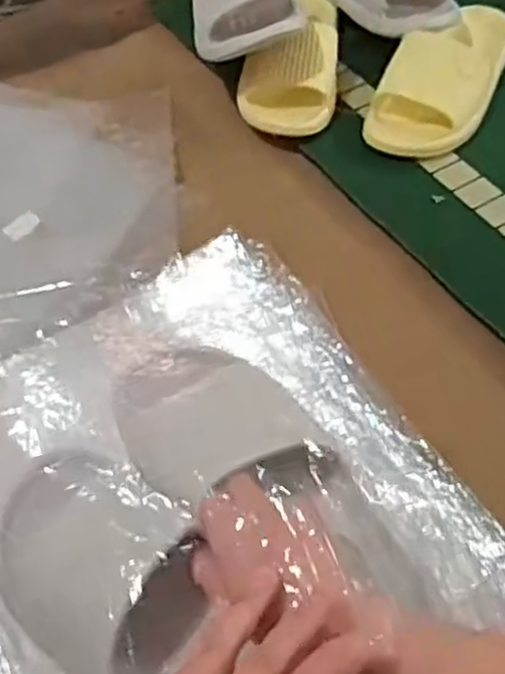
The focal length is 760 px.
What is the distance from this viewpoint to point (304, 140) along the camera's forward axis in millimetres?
811

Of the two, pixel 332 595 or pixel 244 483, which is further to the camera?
pixel 244 483

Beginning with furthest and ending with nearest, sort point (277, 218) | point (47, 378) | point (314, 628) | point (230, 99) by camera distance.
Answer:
point (230, 99), point (277, 218), point (47, 378), point (314, 628)

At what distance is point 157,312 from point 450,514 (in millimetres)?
280

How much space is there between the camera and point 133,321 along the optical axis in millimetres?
625

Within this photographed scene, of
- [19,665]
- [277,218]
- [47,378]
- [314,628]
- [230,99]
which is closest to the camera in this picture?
[314,628]

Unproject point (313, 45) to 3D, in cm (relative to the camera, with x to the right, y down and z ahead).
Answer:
(6.3, -29.7, 80.8)

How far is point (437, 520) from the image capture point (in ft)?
1.650

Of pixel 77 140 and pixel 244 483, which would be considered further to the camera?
pixel 77 140

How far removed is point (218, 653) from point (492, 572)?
8.42 inches

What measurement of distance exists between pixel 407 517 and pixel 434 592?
5.8 cm

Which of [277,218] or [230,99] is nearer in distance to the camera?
[277,218]

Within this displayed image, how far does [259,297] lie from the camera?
2.039ft

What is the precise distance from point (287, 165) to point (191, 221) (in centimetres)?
11.6

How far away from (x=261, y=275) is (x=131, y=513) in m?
0.271

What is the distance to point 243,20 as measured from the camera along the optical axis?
783mm

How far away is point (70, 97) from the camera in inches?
34.56

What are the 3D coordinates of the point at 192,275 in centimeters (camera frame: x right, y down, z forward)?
(-5.0, -5.0, 63.6)

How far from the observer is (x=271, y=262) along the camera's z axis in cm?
66.2

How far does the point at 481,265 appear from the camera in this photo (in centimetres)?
70.1

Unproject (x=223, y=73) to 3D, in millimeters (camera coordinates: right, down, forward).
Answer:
(-33, -292, 878)

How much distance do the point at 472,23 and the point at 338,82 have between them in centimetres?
16.2

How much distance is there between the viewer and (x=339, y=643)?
34.8 centimetres
